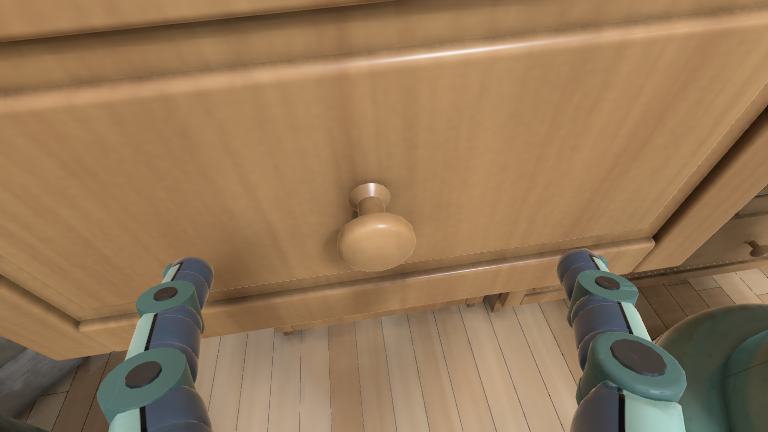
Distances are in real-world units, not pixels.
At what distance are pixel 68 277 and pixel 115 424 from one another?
0.516ft

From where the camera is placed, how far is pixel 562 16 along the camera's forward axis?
10.8 centimetres

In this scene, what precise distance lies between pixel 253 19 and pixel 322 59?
2.1cm

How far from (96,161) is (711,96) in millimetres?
224

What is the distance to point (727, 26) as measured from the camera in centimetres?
11.3

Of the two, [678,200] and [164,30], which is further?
[678,200]

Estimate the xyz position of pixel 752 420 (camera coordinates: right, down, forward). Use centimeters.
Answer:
(44.9, 24.9, 42.5)

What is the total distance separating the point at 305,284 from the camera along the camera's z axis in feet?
0.664

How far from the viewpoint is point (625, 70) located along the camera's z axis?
12.0 cm

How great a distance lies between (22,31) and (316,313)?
176 millimetres

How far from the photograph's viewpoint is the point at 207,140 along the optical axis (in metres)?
0.117

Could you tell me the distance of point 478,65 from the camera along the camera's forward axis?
0.111 meters

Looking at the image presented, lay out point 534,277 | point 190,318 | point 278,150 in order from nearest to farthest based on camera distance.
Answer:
point 190,318
point 278,150
point 534,277

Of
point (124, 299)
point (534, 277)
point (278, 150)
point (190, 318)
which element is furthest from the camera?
point (534, 277)

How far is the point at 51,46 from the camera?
0.095 m

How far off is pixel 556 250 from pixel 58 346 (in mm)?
301

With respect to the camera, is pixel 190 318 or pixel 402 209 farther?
pixel 402 209

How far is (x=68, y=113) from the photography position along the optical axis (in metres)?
0.104

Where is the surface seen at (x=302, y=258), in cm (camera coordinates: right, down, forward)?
(-4.1, 2.1, 17.5)

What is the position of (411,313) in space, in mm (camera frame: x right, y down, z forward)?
(61, 215, 768)

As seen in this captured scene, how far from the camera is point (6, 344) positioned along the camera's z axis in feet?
2.029

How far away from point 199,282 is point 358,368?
683 mm
